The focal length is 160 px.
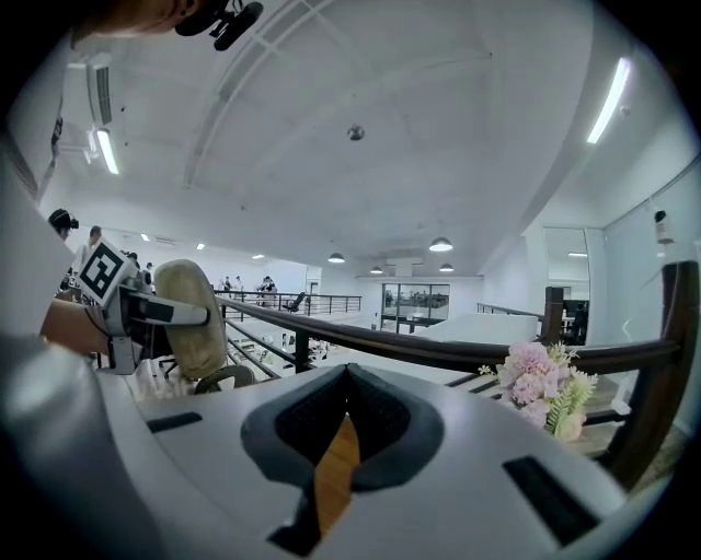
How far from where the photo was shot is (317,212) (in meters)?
4.24

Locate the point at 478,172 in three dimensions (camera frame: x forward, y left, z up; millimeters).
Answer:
(2245, -2356, 2040)

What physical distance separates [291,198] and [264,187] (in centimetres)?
69.5

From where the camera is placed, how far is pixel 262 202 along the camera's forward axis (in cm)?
367.9

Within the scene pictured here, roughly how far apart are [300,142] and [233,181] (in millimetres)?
1854

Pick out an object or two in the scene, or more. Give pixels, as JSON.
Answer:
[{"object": "case", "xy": [195, 348]}]

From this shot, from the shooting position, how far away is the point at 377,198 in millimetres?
3575

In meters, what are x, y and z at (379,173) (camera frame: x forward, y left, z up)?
(2.821, -0.583, 2.118)

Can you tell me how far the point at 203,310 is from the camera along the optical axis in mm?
162

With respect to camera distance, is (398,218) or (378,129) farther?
(398,218)

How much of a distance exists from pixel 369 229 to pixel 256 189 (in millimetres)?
3270

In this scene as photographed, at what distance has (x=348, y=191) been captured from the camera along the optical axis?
3.44 meters

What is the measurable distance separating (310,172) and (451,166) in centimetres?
264.9

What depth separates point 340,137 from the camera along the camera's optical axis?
2094 mm

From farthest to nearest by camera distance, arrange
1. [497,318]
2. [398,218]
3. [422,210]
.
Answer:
1. [398,218]
2. [422,210]
3. [497,318]

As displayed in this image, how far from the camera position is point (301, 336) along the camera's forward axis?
76.0 cm

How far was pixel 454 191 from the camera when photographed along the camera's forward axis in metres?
2.89

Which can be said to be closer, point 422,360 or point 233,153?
point 422,360
